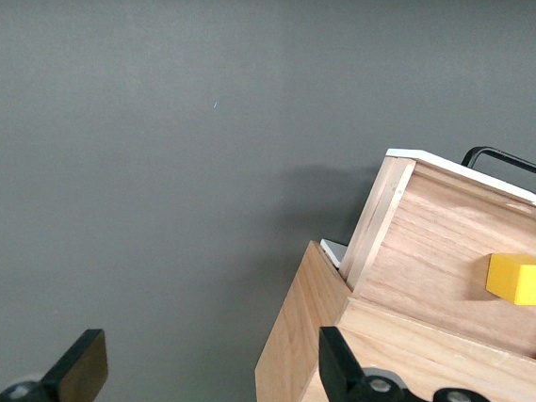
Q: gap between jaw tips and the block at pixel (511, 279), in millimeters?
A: Approx. 435 mm.
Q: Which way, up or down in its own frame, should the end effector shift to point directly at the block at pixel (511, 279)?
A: Down.
